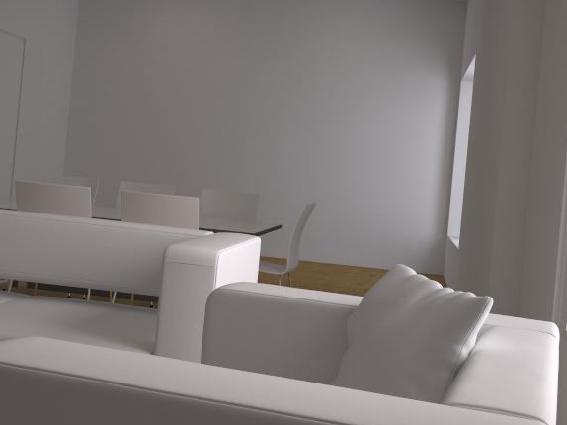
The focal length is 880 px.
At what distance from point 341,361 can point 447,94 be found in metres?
9.66

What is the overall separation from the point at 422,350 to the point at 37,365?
2.33 feet

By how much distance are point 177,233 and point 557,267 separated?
177 centimetres

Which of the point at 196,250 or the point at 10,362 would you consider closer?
the point at 10,362

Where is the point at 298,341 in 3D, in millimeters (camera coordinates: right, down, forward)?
(34, 286, 1964)

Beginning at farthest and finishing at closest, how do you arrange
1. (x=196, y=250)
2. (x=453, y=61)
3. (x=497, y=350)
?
1. (x=453, y=61)
2. (x=196, y=250)
3. (x=497, y=350)

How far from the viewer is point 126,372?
3.71 ft

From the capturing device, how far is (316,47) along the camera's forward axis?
11.4 metres

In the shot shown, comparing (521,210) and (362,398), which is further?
(521,210)

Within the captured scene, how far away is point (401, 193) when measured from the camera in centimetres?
1128

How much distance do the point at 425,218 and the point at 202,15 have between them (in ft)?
13.0

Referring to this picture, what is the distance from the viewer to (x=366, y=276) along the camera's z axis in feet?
33.8

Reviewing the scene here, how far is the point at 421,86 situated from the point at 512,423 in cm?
1042

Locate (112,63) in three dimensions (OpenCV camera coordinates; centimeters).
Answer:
(-232, -202, 1175)

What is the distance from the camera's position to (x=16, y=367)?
1.13 metres

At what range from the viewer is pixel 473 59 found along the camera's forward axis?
355 inches

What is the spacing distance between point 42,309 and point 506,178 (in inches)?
127

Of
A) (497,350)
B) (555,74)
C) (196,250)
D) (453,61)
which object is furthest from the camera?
(453,61)

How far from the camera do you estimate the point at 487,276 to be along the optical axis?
5.67 meters

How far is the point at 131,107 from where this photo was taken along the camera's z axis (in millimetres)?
11738

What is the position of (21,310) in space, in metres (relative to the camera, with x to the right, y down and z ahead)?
(-0.95, 0.36, 3.20)

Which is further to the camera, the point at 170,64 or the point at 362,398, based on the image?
the point at 170,64

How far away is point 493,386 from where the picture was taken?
1236 mm
